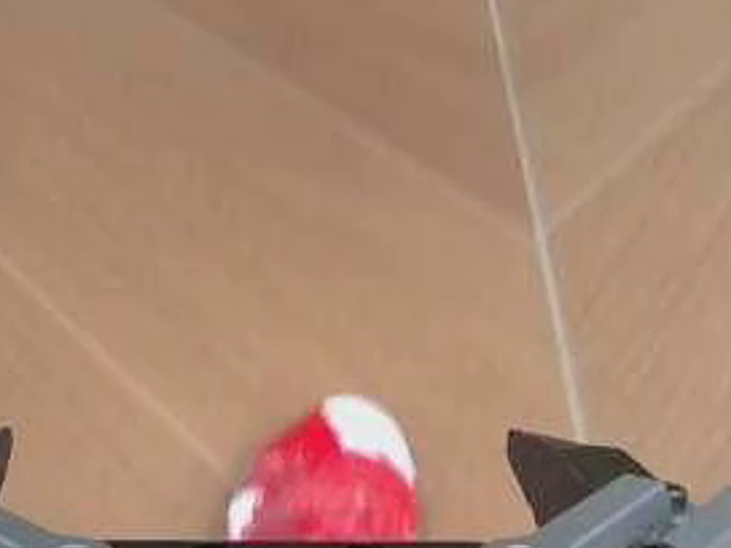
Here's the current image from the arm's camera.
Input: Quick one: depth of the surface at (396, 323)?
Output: 36.6 centimetres or so.
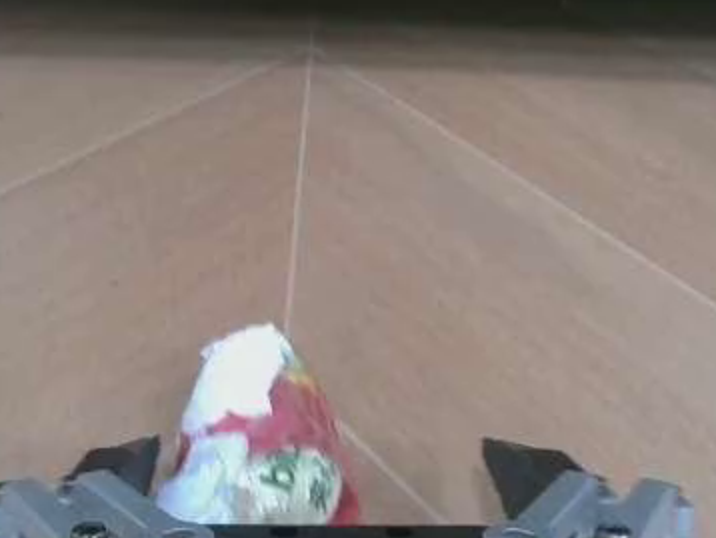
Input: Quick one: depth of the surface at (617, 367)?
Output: 26.8 centimetres or so.
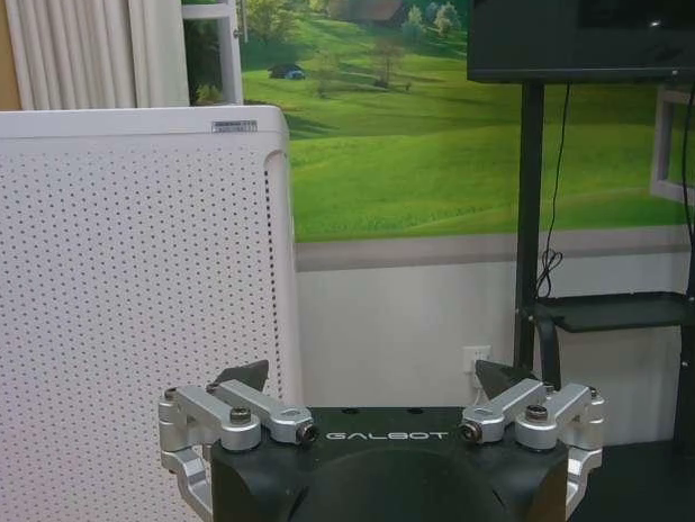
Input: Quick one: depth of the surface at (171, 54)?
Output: 106.8 centimetres or so.
